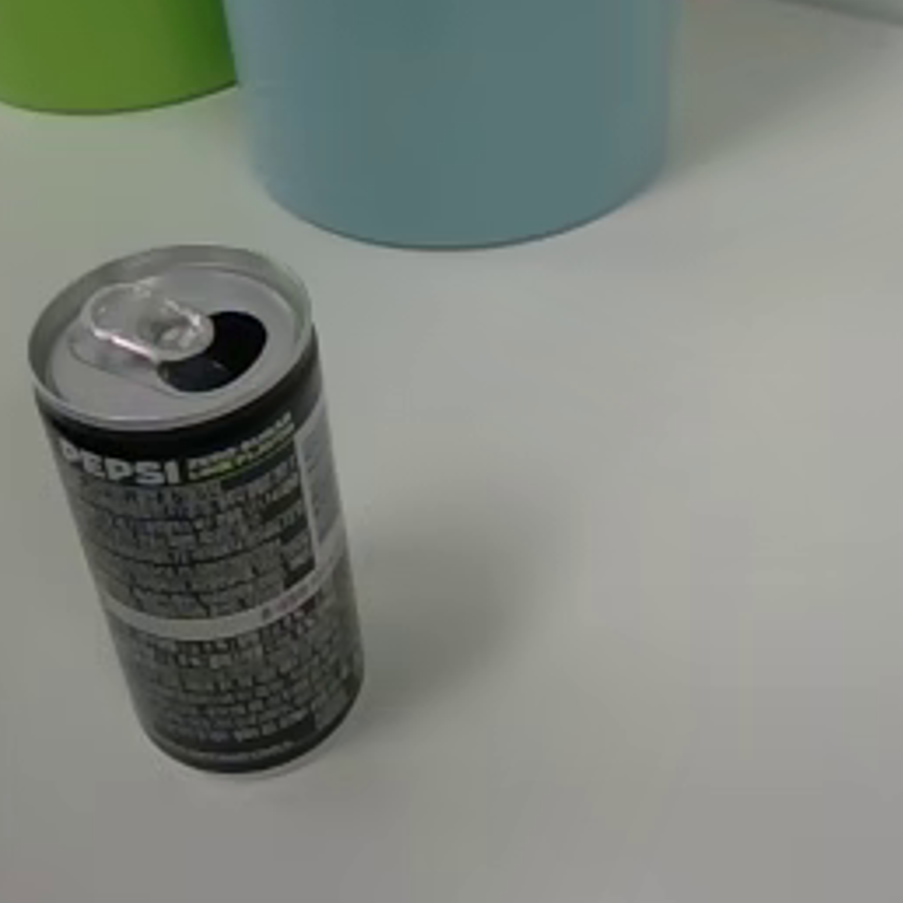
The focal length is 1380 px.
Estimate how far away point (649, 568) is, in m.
0.33
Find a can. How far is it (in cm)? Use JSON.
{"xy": [204, 505], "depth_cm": 24.3}
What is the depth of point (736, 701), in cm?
29.7
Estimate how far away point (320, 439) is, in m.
0.26
